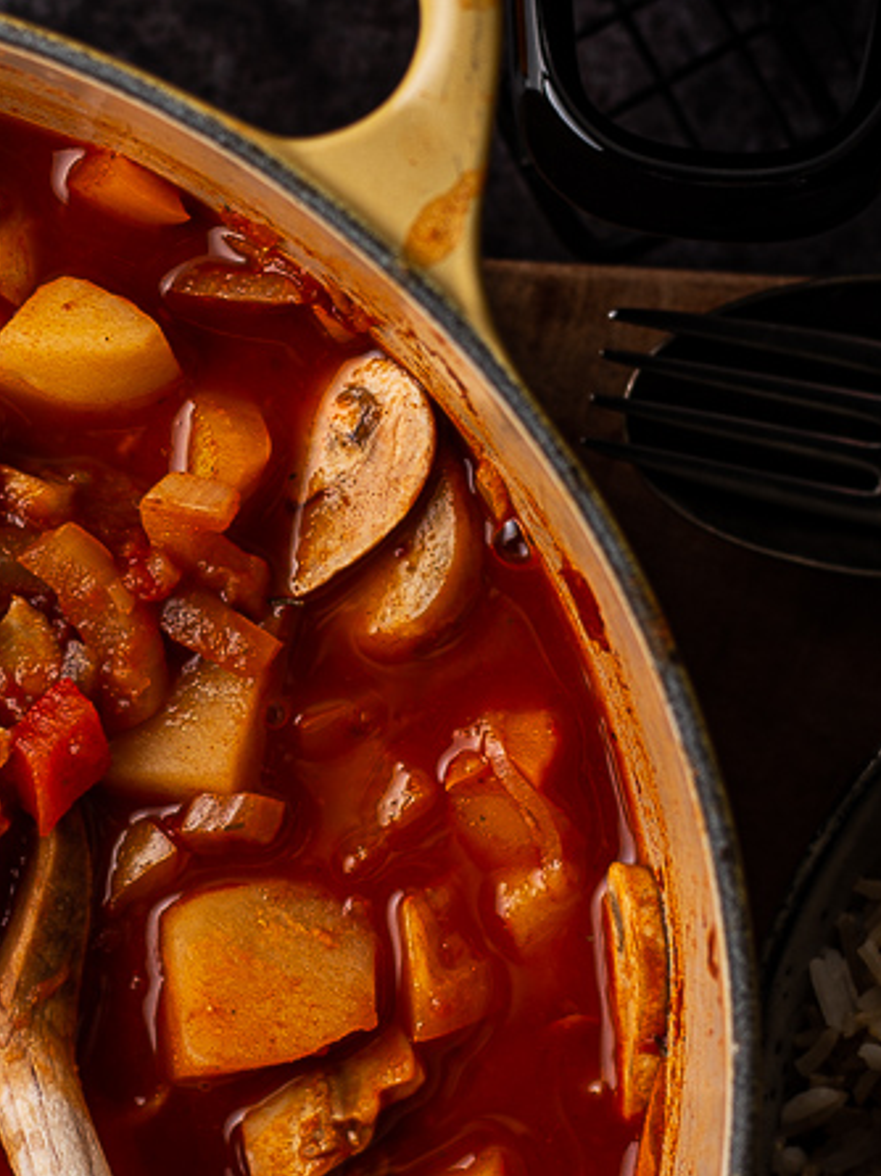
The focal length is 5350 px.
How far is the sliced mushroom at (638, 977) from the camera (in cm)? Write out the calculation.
Opposite edges: (617, 861), (642, 1118)
Real span ≈ 3.5 cm
Apparent span = sqrt((642 - 617)^2 + (1118 - 861)^2) = 258 px
Distance from the camera = focal length * real span / apparent span = 5350 * 3.5 / 258 = 72.6 cm
